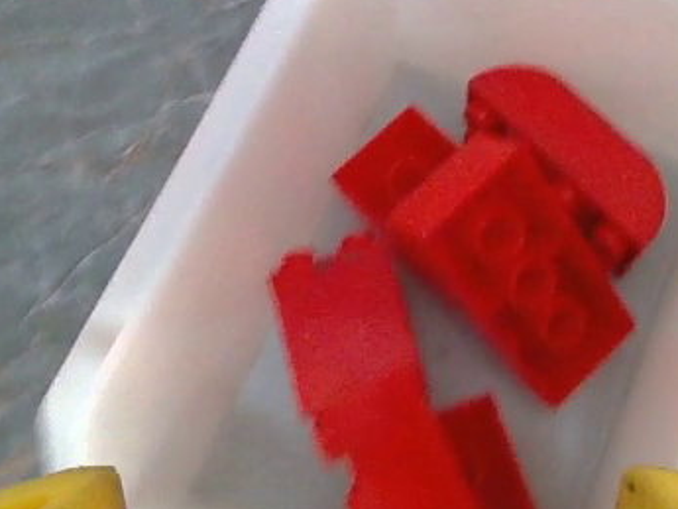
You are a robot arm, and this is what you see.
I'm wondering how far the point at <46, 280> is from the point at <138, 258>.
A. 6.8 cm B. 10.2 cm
B
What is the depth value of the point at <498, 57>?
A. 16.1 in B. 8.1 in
B
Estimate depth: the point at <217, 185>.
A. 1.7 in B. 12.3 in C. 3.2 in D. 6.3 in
D
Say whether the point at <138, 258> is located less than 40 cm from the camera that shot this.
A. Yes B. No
A
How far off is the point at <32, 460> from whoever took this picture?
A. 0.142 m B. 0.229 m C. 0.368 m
B
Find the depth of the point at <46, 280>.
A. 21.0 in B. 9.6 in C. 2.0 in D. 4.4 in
B
